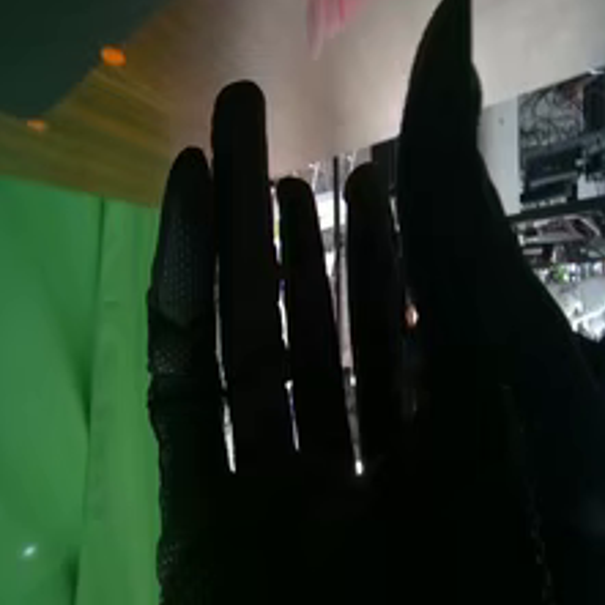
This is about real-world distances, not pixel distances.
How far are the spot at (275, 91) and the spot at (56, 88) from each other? 161 mm
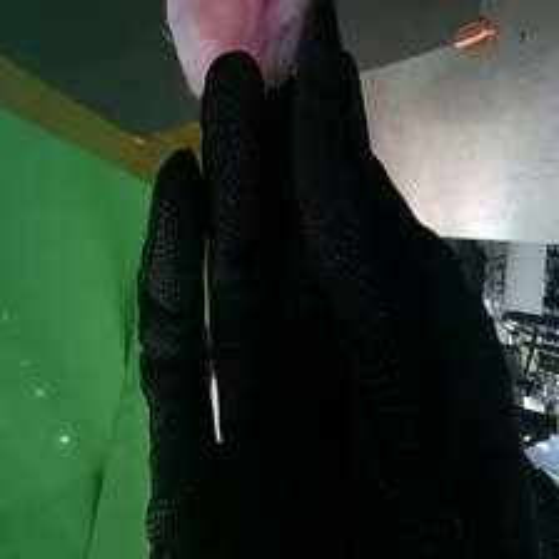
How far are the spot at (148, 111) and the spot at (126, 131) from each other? 55 mm
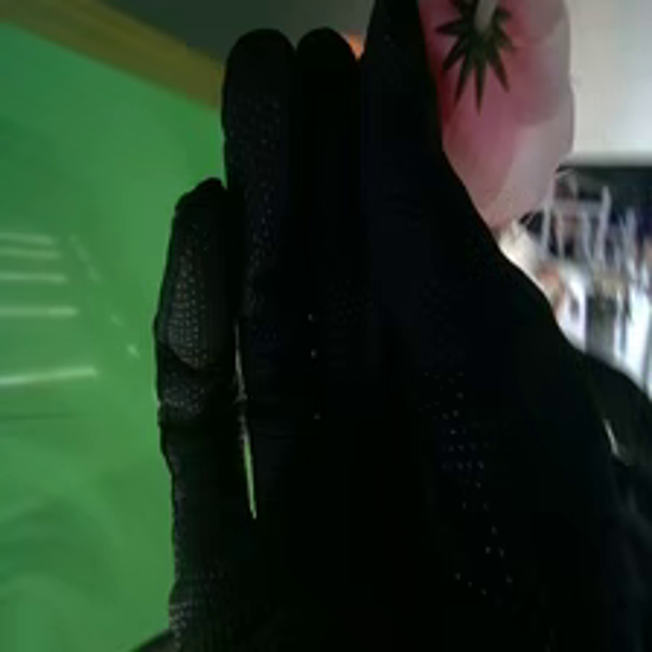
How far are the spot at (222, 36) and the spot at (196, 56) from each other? 43 mm
